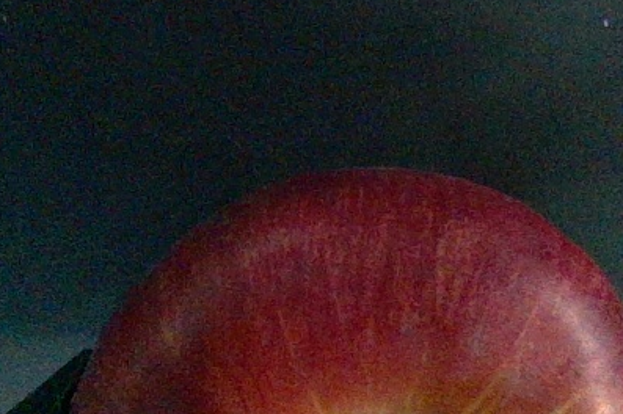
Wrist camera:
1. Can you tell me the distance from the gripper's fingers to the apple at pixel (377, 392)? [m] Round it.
0.04
